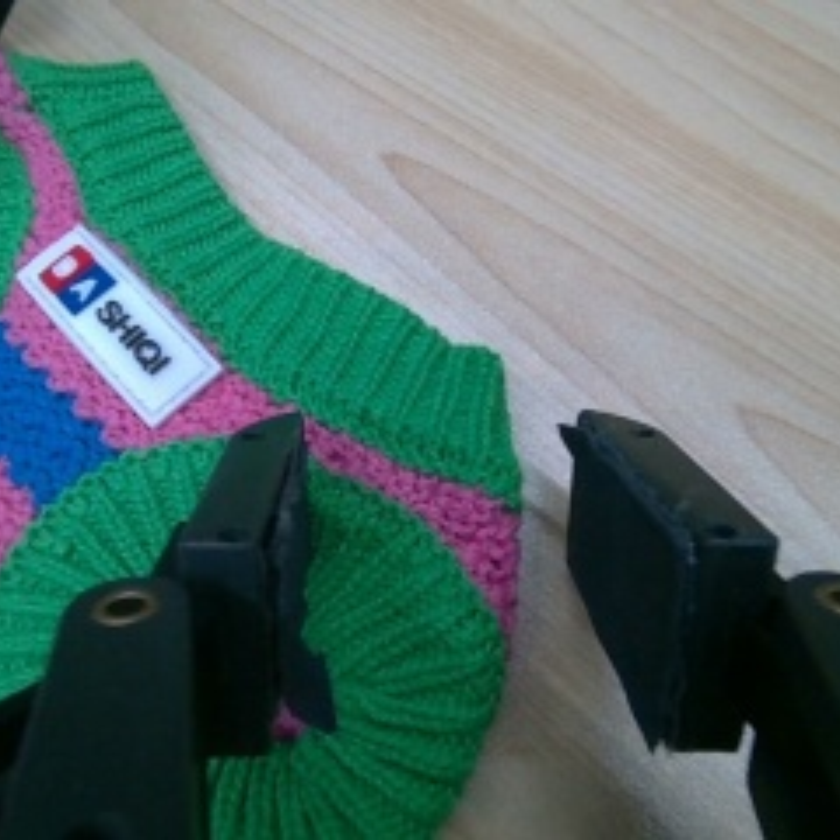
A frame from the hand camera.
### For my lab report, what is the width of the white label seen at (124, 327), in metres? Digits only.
0.014

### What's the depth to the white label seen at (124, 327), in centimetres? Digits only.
11.9

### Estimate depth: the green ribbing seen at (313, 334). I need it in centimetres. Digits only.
11.2

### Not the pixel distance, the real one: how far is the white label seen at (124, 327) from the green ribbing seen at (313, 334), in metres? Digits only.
0.031

